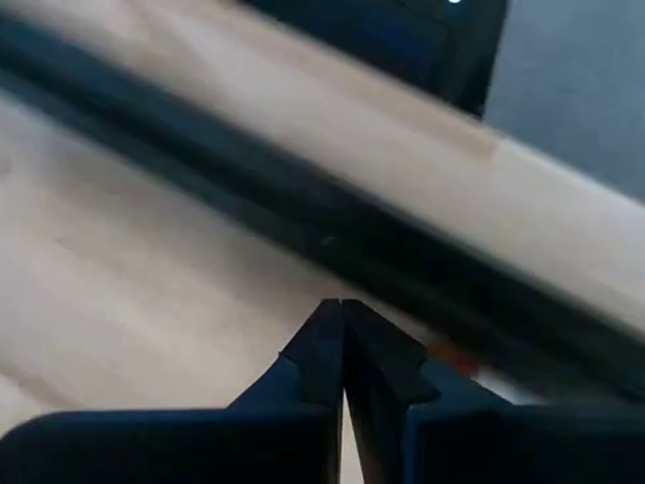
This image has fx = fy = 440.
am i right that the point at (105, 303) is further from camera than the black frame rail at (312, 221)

yes

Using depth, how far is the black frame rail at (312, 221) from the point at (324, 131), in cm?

2.2 centimeters

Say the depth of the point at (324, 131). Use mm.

104 millimeters

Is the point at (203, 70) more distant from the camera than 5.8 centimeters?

yes

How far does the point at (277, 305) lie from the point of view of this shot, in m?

0.124 meters

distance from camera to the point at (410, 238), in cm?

10.4 centimeters

